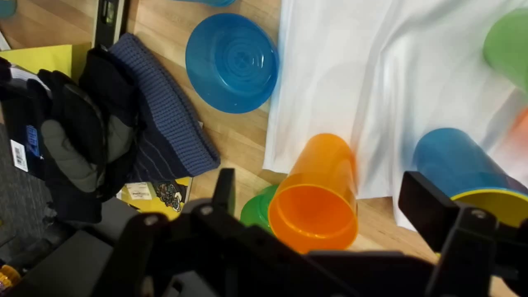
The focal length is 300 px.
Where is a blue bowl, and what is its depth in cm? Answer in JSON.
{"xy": [232, 58], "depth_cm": 40.0}
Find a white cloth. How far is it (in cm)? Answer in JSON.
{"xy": [387, 77], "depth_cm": 35.1}
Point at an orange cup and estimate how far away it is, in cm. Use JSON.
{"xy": [312, 217], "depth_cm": 34.0}
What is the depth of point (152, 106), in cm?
42.9
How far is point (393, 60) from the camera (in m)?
0.342
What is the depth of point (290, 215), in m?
0.334
